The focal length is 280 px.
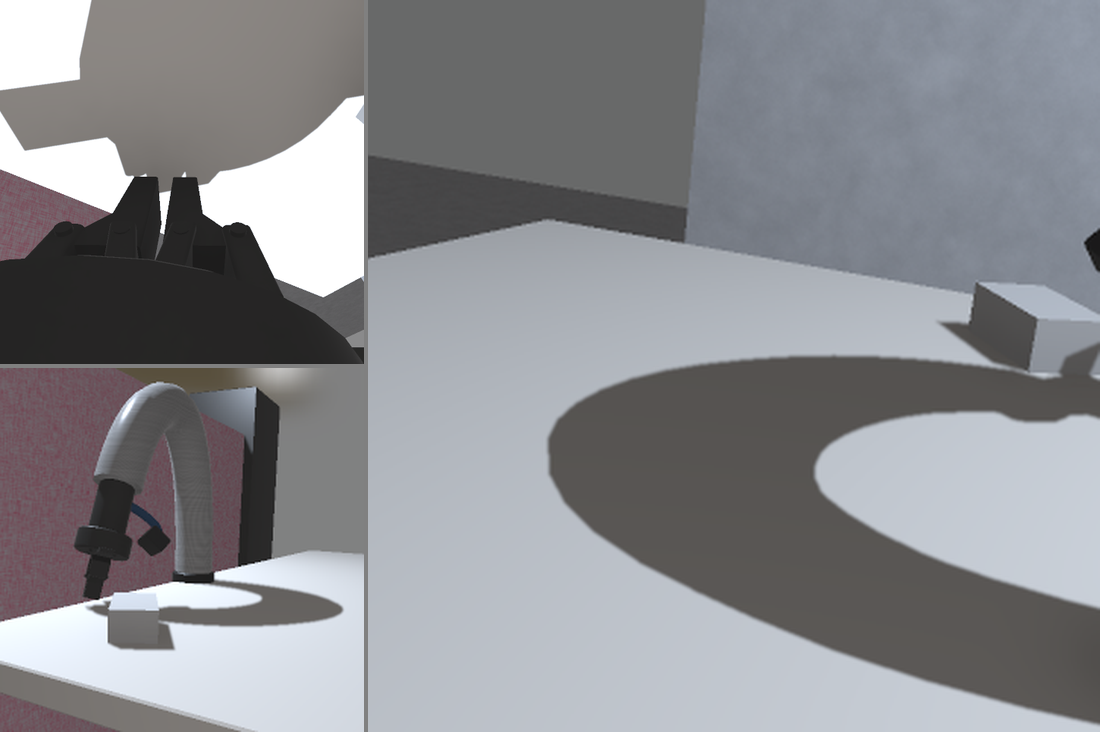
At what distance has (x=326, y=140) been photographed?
0.12 m

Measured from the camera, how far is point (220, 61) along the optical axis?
0.09 metres

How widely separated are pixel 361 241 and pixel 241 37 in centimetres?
17.9

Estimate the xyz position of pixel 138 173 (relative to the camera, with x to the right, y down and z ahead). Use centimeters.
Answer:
(-1.7, -0.3, 11.4)

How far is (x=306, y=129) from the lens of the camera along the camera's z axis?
0.11m

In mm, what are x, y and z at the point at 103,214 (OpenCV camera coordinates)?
(-178, 74, 664)

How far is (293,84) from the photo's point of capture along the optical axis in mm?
98

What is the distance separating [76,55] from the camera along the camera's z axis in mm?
81

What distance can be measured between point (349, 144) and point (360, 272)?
0.542ft

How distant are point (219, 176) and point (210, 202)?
0.02m

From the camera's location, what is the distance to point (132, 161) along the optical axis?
0.359ft

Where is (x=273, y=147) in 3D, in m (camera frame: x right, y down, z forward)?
(0.039, -0.015, 0.117)

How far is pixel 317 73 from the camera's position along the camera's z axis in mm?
96

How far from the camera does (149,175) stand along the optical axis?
116 millimetres

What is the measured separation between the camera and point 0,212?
1.632 feet
